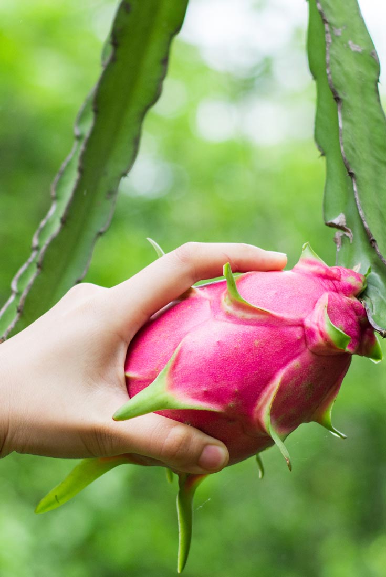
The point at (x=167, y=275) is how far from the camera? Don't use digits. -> Four hundred fifty-nine millimetres
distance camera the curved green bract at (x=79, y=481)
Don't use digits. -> Four hundred sixty-six millimetres
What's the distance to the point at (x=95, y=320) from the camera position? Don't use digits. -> Four hundred fifty-nine millimetres
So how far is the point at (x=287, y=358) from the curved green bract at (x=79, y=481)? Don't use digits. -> One hundred thirty-two millimetres
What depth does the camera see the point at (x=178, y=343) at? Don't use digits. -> Four hundred twenty-four millimetres
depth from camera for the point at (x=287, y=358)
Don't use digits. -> Four hundred fourteen millimetres
